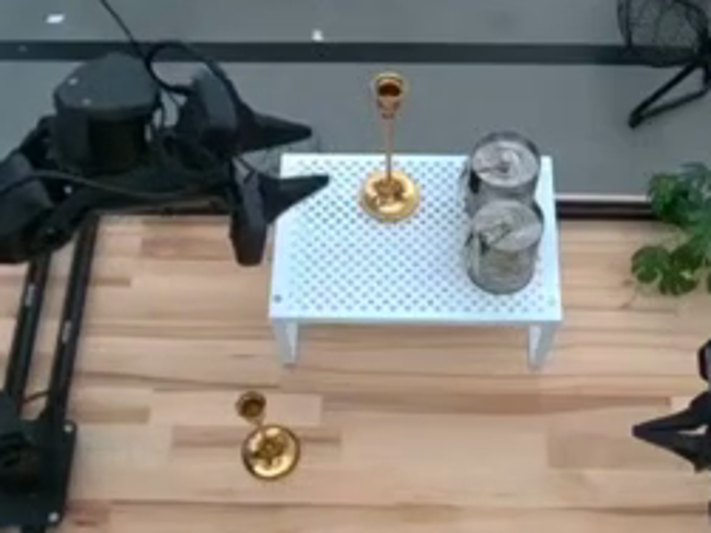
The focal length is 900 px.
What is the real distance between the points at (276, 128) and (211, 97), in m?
0.108
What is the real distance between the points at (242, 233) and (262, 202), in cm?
3.3
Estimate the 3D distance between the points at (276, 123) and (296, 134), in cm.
2.3
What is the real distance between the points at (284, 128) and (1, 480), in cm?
47.5
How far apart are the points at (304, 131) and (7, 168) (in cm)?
25.8
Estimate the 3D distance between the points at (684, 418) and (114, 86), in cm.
58.6
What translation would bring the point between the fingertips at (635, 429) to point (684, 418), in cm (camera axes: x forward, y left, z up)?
-1.1, -4.4, 1.2
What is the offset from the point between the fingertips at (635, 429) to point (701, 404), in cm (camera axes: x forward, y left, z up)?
-1.6, -5.8, 2.6
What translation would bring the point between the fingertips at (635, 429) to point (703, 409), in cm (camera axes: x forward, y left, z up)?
-1.9, -6.0, 2.1
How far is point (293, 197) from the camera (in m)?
0.797
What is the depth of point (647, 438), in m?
0.869
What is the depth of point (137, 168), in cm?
73.7
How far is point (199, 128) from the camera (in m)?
0.722
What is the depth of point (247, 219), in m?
0.737
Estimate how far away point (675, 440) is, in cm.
86.3
